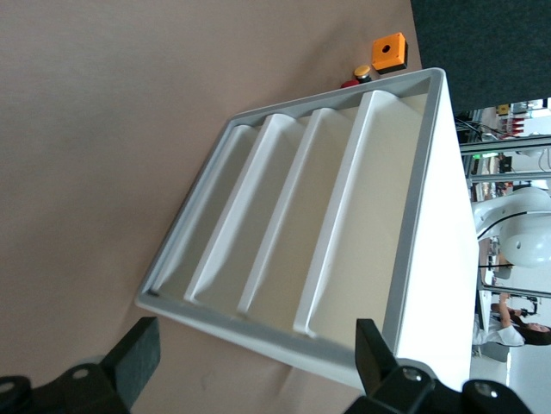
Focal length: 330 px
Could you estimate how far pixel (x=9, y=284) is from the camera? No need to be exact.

Estimated at 28 cm.

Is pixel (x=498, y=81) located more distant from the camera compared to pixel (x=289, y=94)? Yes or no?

Yes

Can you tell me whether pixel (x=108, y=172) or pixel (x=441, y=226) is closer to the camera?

The closer one is pixel (x=441, y=226).

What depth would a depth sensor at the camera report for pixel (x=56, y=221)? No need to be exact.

It's about 31 cm away.

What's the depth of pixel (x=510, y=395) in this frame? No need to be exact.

Its depth is about 9 cm.

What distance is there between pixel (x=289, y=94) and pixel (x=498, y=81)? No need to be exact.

Roughly 150 cm in a straight line.

